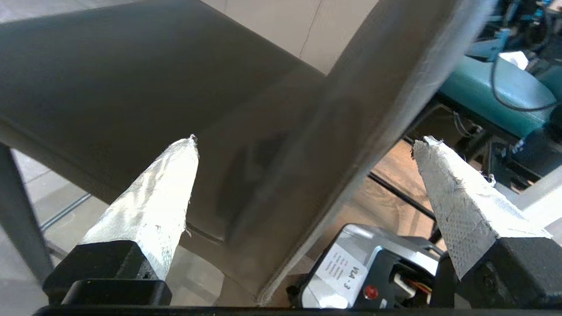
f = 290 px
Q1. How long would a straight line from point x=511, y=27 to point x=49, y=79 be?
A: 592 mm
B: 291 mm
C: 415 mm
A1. A

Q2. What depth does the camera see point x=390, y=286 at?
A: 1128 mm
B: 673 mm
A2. B

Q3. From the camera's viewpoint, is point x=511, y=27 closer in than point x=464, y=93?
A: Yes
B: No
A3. A

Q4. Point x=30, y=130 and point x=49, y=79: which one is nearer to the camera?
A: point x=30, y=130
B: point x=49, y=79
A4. A

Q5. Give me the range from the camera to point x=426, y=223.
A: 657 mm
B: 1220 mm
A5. B

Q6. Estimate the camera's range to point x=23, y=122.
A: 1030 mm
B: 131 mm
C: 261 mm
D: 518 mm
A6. C

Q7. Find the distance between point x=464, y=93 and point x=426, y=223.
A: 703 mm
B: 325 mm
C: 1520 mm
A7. A

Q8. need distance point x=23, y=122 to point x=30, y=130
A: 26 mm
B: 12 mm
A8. B

